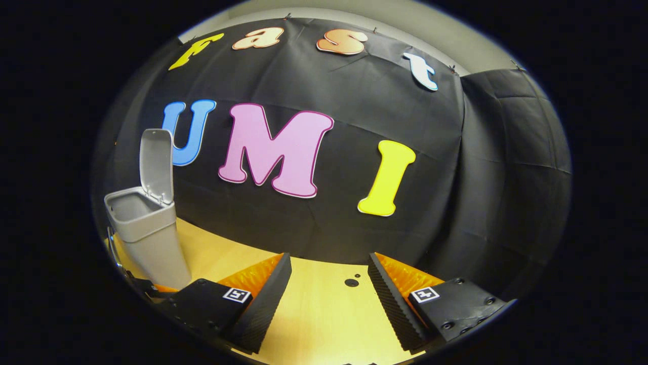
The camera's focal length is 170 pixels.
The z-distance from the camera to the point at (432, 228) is 65.5 centimetres.
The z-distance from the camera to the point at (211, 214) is 54.5 centimetres.
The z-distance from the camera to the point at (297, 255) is 63.7 centimetres.
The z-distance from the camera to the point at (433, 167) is 57.1 centimetres.
